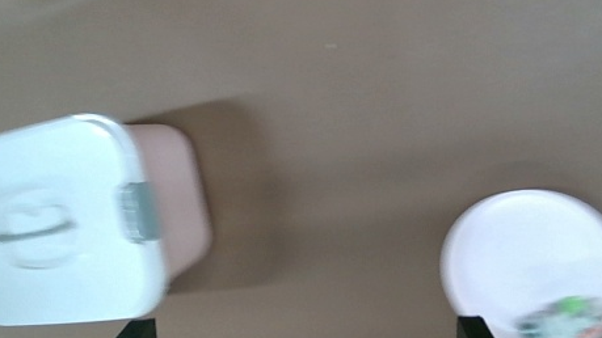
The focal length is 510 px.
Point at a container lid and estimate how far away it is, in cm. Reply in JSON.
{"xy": [51, 206], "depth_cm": 59.2}
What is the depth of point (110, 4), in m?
0.714
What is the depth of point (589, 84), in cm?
51.8
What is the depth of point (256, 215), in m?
0.672
